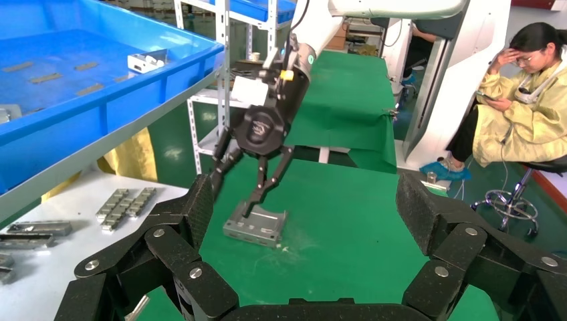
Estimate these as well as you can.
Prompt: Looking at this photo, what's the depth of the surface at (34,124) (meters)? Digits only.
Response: 0.21

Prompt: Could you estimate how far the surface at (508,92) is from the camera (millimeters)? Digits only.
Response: 1547

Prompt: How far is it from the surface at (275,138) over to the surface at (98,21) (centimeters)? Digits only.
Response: 45

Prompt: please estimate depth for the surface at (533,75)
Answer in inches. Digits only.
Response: 58

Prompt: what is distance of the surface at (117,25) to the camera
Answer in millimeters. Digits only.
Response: 528

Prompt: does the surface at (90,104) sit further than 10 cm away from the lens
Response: Yes.

